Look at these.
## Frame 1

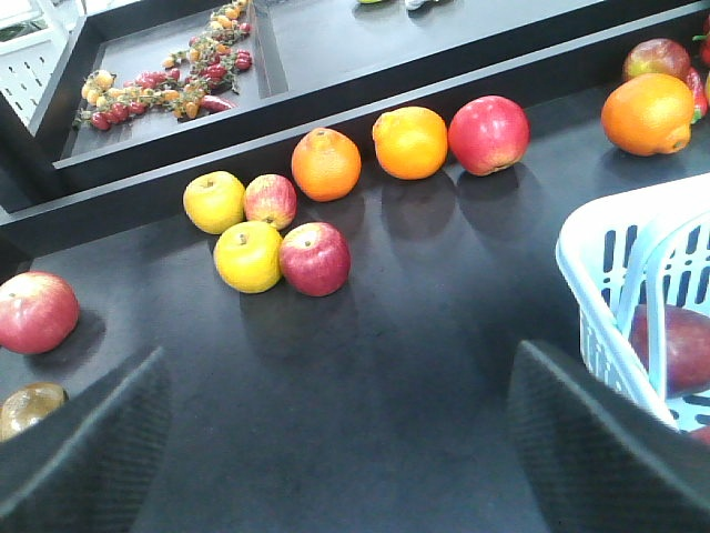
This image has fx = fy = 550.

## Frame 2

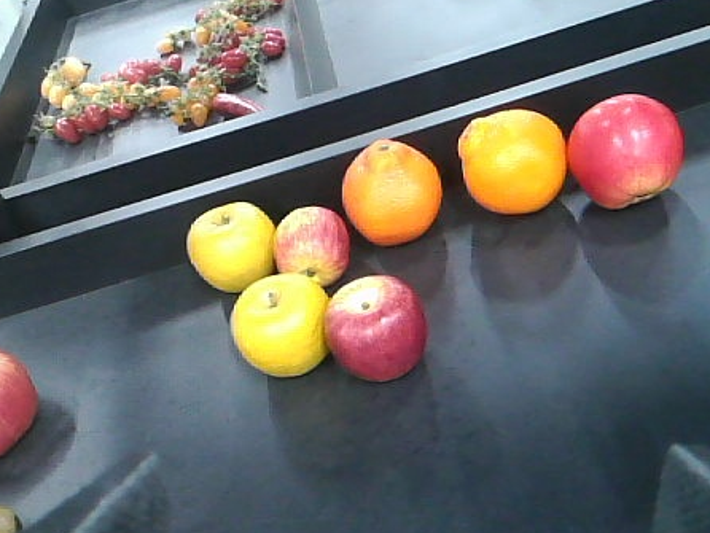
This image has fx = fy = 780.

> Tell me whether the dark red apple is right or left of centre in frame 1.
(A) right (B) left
A
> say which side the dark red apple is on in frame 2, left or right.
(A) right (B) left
A
